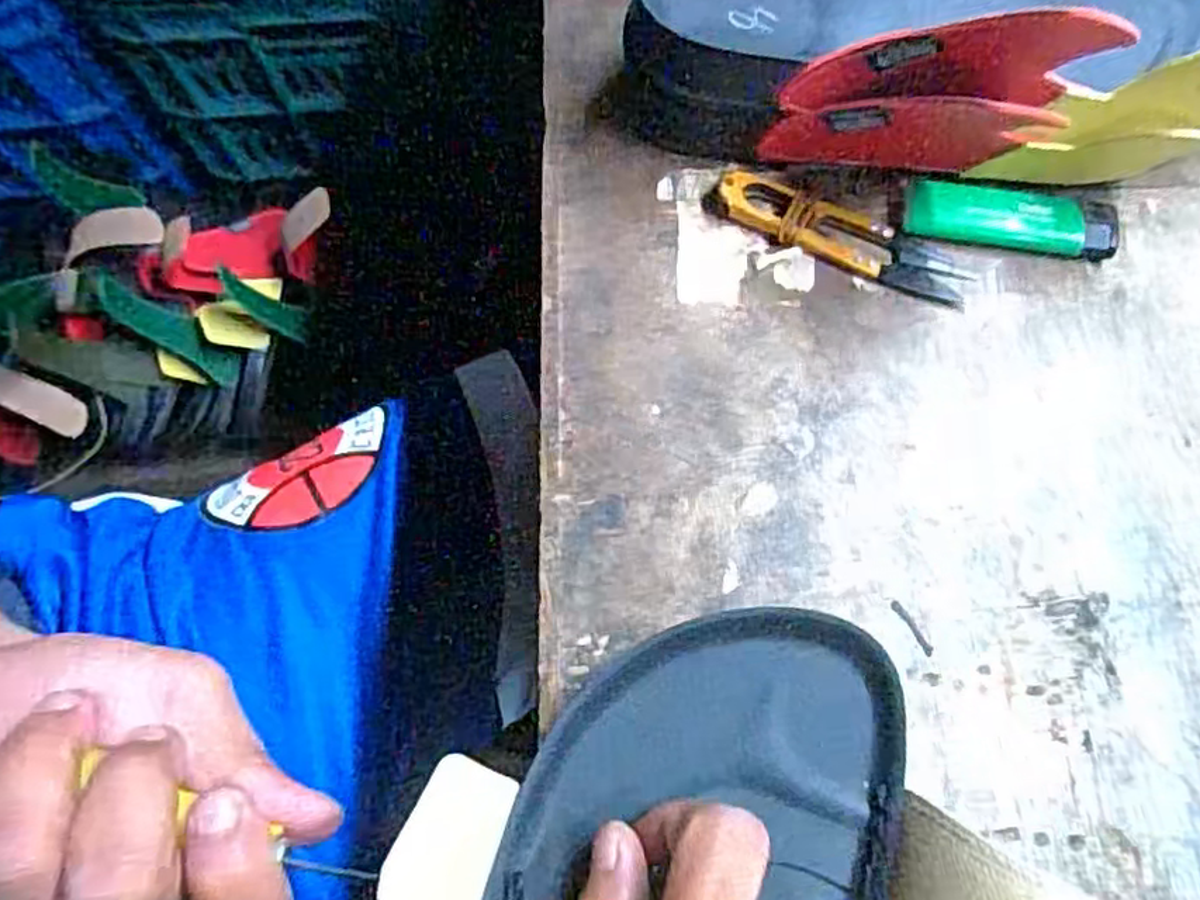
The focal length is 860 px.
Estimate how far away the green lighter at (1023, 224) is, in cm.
33.1
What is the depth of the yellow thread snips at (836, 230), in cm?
32.7
